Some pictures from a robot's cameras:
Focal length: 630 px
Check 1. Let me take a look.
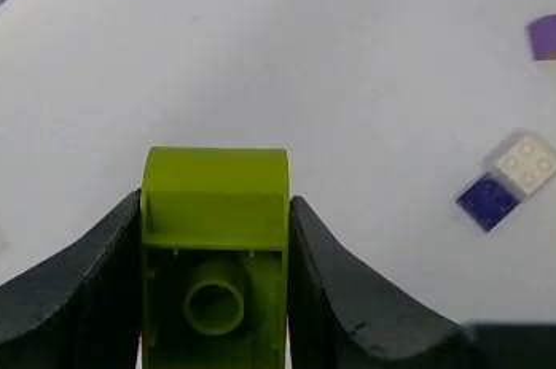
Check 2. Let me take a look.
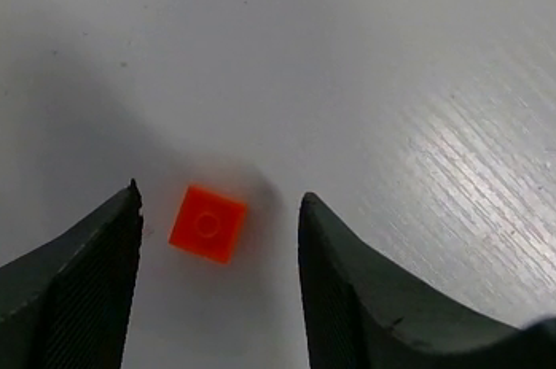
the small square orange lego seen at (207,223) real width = 0.017 m
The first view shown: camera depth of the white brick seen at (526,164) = 0.462 m
